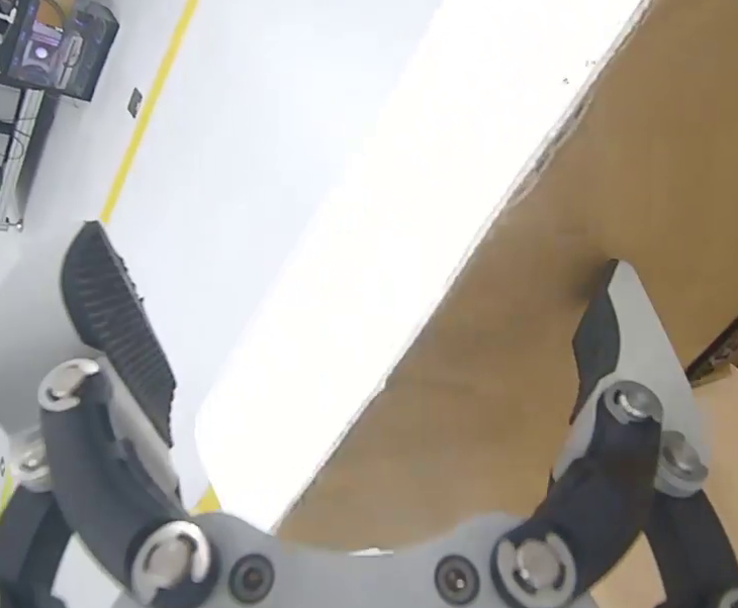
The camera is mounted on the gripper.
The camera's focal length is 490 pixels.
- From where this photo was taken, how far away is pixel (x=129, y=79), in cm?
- 207.8 centimetres.
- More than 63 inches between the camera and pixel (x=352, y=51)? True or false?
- False.
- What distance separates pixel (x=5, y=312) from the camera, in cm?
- 8.7 centimetres.
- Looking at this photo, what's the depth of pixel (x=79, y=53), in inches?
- 85.0 inches.
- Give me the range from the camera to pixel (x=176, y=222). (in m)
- 1.838 metres.
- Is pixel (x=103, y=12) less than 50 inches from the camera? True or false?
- False.
